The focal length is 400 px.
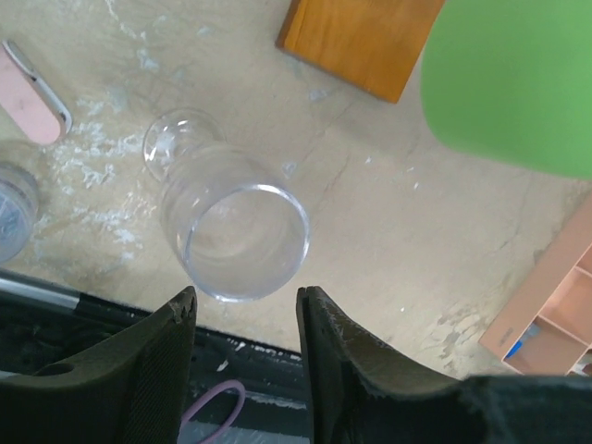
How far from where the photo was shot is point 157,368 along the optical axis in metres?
0.096

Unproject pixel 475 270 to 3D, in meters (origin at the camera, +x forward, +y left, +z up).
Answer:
(0.532, -0.236, -0.064)

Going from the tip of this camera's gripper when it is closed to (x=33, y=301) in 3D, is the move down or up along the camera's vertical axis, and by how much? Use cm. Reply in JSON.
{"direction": "down", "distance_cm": 4.0}

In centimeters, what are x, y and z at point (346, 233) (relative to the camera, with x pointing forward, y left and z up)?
(42.4, -5.3, -1.2)

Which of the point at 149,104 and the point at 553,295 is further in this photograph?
the point at 553,295

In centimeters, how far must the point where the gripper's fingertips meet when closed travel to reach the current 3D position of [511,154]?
11.2

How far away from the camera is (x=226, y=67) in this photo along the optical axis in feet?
1.019

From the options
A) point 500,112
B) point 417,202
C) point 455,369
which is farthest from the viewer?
point 455,369

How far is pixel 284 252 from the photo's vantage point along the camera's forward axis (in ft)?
0.643

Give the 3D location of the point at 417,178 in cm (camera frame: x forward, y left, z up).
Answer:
(43.1, -12.9, 4.7)

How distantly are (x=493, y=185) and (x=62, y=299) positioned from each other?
0.473 metres

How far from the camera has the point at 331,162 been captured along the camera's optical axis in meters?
0.382

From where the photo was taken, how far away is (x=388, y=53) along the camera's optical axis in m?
0.339

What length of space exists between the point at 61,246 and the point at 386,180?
30.9 cm

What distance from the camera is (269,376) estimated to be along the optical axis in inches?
17.97

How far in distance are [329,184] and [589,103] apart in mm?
274

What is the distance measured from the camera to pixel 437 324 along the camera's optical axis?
546 mm

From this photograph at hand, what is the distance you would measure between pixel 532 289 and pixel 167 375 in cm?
59.7

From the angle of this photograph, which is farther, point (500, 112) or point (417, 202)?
point (417, 202)

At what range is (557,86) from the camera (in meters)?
0.127

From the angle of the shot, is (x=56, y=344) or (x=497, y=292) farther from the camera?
(x=497, y=292)

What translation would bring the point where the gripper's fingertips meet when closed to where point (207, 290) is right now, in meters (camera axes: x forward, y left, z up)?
(0.026, 0.024, -0.004)

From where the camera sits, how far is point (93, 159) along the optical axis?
29.9cm

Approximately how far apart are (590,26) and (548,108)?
2.4 centimetres

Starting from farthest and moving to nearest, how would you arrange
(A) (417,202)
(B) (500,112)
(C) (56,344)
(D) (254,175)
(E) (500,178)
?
(E) (500,178) → (A) (417,202) → (C) (56,344) → (D) (254,175) → (B) (500,112)

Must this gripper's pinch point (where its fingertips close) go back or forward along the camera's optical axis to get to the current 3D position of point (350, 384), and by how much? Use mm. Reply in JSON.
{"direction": "back", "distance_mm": 70}

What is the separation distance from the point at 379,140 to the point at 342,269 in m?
0.144
